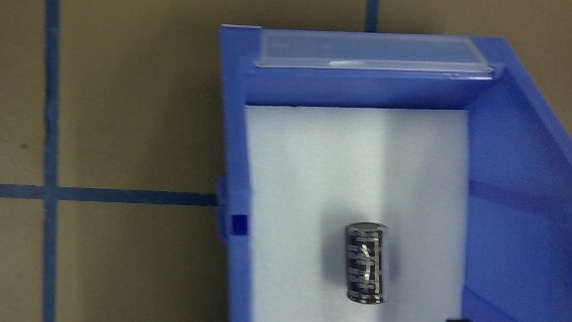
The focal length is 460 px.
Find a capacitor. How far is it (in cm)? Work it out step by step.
Pixel: (366, 265)
Edge pixels: (366, 222), (366, 303)
Span in the image = 303 − 222 = 81 px
Physical span ≈ 5.7 cm
Distance from the camera = focal length × physical span / span in the image = 460 × 5.7 / 81 = 32.4 cm
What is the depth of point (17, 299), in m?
0.347
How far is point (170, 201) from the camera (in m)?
0.354
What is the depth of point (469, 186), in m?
0.353
